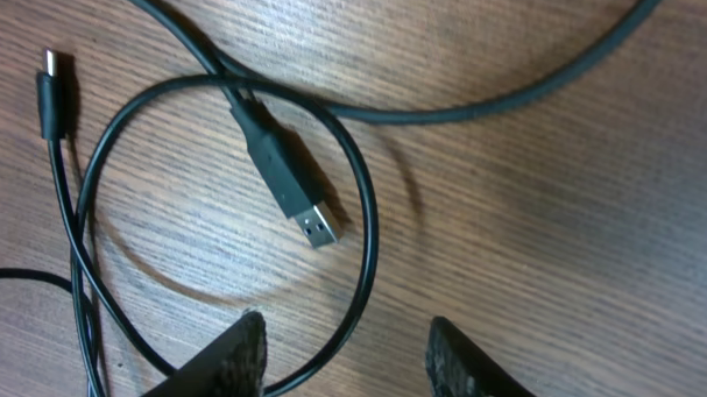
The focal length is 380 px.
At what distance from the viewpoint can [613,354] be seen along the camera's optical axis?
0.396 feet

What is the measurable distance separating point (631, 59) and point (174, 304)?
0.167 m

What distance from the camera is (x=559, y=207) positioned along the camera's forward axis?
110 mm

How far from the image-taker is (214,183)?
12.6 centimetres

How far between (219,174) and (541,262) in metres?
0.106

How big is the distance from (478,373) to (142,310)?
0.444 ft

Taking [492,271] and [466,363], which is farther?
[492,271]

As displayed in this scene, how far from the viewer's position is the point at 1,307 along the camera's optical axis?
0.162 m

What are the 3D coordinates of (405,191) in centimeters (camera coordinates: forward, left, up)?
(11.6, -1.6, 0.2)

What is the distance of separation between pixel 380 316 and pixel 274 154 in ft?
0.218

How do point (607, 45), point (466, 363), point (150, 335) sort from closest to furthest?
point (466, 363) < point (607, 45) < point (150, 335)

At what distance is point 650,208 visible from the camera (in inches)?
4.16

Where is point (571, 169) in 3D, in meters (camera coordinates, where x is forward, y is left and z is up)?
(0.106, -0.061, 0.008)

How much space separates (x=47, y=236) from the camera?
14.6 centimetres

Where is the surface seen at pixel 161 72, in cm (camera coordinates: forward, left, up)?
(11.8, 6.0, 3.9)

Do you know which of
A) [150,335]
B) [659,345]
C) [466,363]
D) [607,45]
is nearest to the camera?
[466,363]

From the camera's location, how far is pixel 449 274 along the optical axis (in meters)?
0.122

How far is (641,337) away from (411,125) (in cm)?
9.8

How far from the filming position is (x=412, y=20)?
10.1 centimetres

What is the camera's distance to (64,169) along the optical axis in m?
0.135

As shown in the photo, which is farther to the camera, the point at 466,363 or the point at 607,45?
the point at 607,45

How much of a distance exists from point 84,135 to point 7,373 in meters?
0.133

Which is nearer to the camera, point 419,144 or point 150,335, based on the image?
point 419,144
